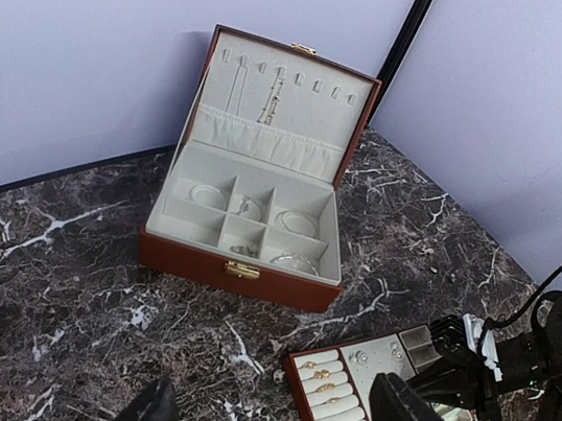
(1) How far from the camera would you say pixel (307, 235) is? Round it. Say it as you would aloud.
Solution: fifty-one centimetres
(2) whether pixel (364, 38) is farther from the viewer than pixel (213, 309)
(yes/no)
Solution: yes
(3) farther from camera: pixel (10, 257) than pixel (114, 109)? (yes/no)
Solution: no
(4) Compute the depth of pixel (32, 226) in camera coordinates. Round it. Say it as you would aloud.
Solution: thirty-seven centimetres
(5) Depth reading at pixel (283, 51)? Round it. Say it as you would aloud.
Solution: forty-four centimetres
(6) How far apart are pixel (283, 51) and pixel (307, 235) in real space, point to point? Round it. Say it as you would aloud.
Solution: twenty-six centimetres
(7) what is distance between pixel (32, 226) and pixel (10, 257)
Round it. Say it as you would aloud.
Solution: five centimetres
